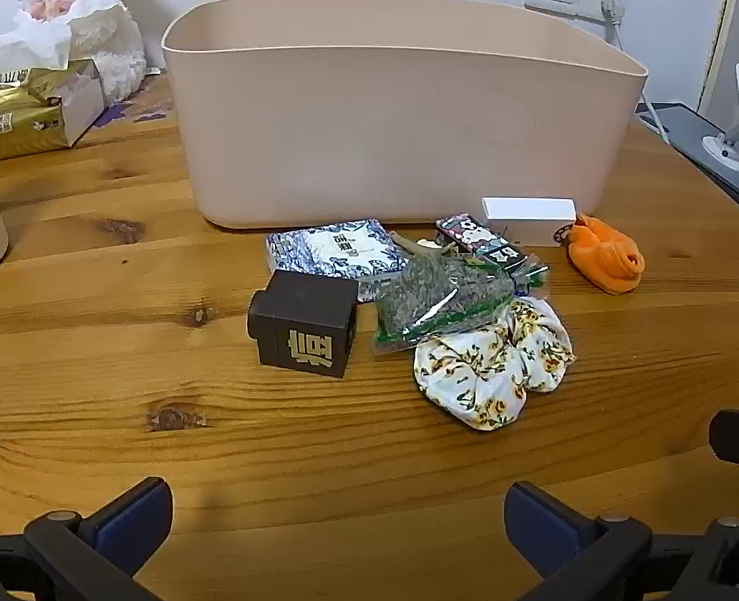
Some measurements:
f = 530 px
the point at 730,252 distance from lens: 0.36 m
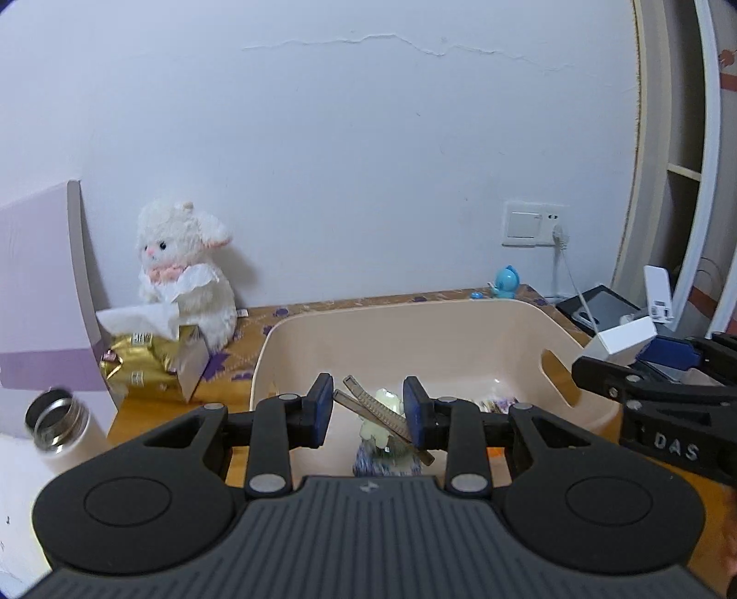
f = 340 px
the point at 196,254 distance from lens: 0.44 m
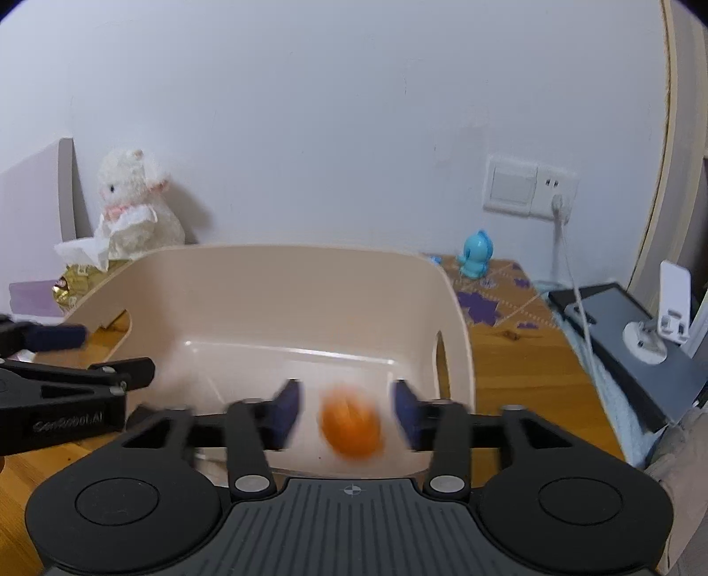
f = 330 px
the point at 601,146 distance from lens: 0.40 m
